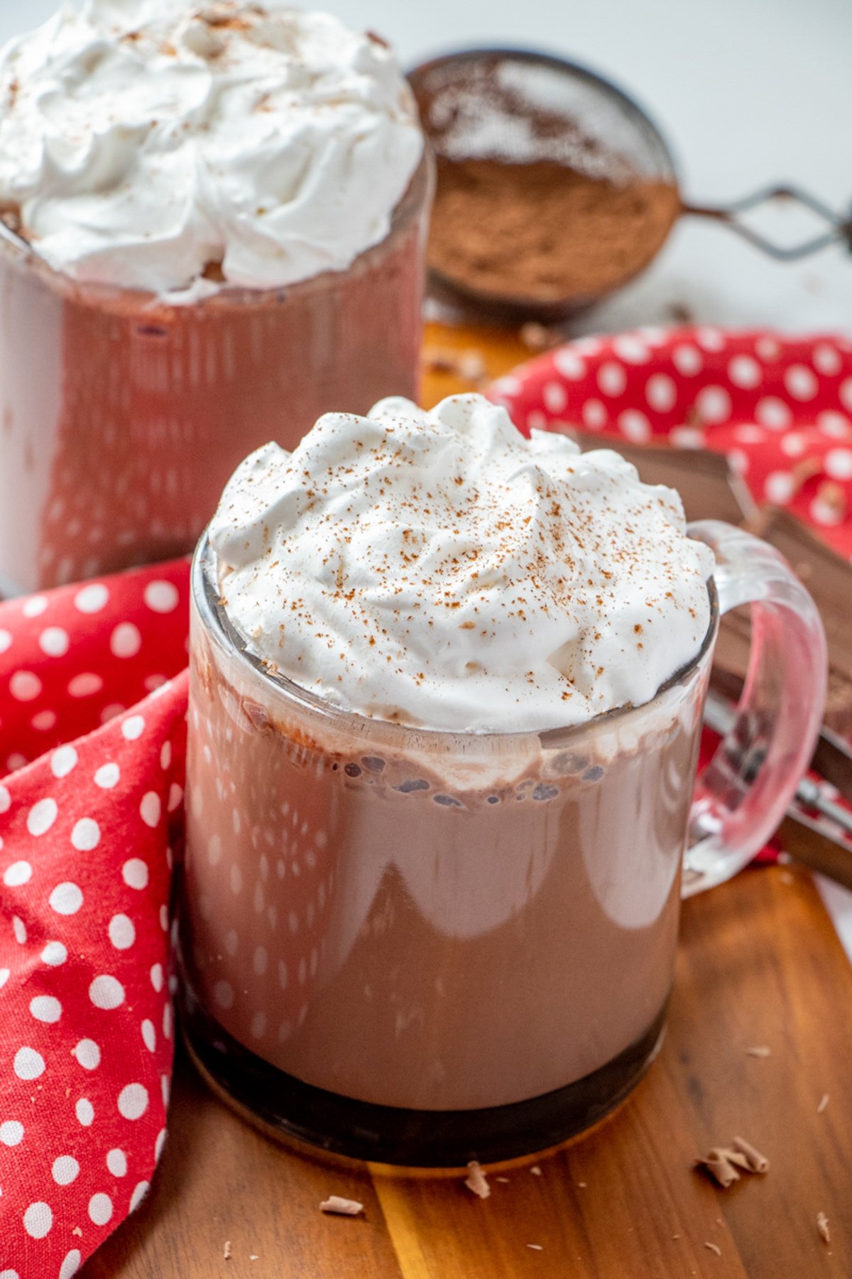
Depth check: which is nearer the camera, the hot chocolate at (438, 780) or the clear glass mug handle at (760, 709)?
The hot chocolate.
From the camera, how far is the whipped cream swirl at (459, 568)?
36.7 cm.
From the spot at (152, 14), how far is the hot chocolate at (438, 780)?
19.5 cm.
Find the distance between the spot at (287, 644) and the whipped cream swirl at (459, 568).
2.9 cm.
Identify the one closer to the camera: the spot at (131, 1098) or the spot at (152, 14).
The spot at (131, 1098).
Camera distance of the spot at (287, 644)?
36.0 cm.
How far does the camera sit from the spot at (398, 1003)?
37.9 cm.
